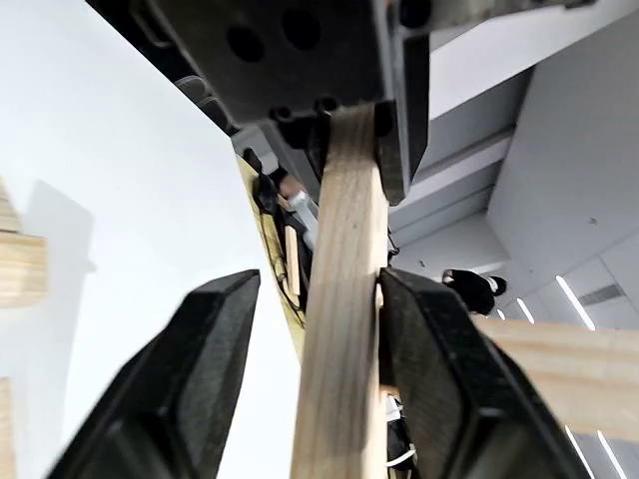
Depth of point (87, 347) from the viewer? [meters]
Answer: 0.184 m
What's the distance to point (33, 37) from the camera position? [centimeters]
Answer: 24.6 cm
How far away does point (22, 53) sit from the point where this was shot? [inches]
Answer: 9.0 in
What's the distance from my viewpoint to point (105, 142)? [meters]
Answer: 0.276 m
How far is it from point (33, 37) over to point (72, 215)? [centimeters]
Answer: 17.1 cm
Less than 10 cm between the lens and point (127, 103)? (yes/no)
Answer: No
